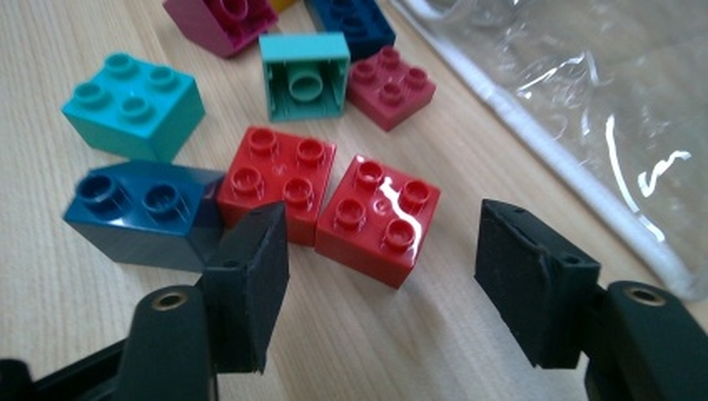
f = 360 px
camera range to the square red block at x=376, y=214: 11.4 centimeters
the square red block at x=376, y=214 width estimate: 3.1 centimeters
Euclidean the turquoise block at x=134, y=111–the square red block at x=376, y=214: 8.9 centimeters
